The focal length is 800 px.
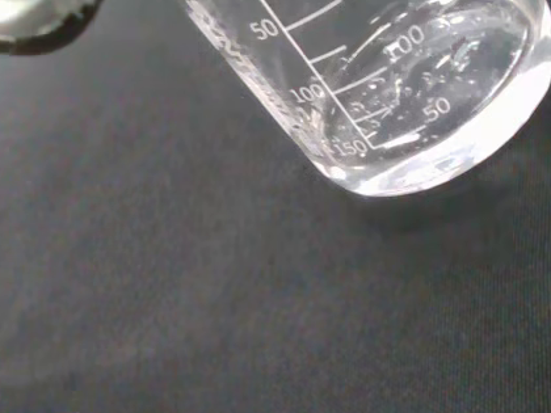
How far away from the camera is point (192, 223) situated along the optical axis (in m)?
0.23

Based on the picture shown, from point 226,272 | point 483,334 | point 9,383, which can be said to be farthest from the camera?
point 9,383

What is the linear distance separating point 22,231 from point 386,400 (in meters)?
0.18

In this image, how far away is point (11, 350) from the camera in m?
0.24

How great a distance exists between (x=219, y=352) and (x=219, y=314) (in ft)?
0.04

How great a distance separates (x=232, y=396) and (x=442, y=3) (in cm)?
9.3

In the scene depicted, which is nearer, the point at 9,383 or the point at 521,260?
the point at 521,260

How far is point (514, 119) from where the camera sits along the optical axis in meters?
0.17

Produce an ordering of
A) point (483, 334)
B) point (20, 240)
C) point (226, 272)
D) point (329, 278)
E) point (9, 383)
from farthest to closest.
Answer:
1. point (20, 240)
2. point (9, 383)
3. point (226, 272)
4. point (329, 278)
5. point (483, 334)

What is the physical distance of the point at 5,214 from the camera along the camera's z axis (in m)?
0.31

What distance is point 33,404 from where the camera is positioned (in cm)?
21.7

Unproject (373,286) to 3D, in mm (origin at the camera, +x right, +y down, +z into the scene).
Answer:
(21, 17, 172)

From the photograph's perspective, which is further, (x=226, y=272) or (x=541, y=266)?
(x=226, y=272)

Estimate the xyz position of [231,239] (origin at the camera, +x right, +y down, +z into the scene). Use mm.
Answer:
(-12, 9, 213)

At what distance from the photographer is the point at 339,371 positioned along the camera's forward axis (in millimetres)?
162

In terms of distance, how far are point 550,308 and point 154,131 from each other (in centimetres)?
17.0

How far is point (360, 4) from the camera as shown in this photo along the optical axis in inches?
5.87

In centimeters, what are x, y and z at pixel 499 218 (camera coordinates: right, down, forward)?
(4.5, 0.2, 16.4)

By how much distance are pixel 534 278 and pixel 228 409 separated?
7.0cm

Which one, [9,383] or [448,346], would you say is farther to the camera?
[9,383]

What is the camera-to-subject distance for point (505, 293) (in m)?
0.15

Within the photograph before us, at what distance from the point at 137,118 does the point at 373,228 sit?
0.453ft

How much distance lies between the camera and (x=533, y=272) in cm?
15.1
